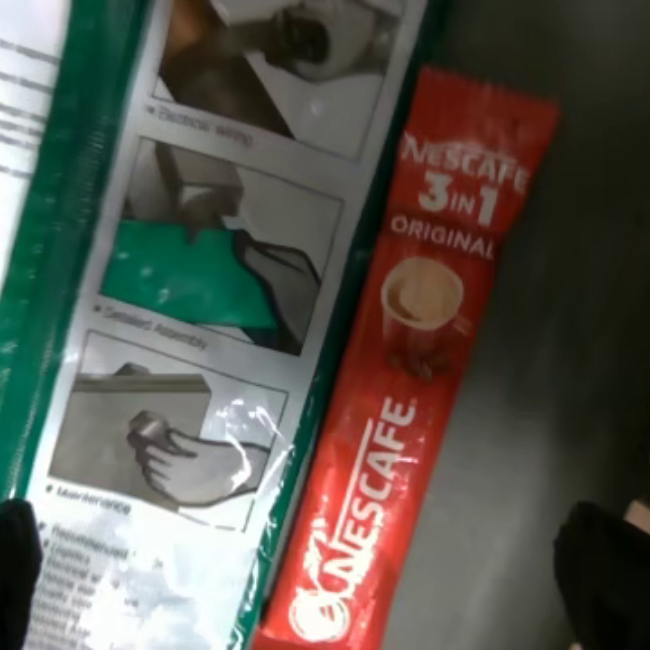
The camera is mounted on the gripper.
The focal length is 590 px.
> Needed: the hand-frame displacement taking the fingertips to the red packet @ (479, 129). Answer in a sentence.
0.045 meters right, 0.053 meters up and 0.075 meters forward to get there.
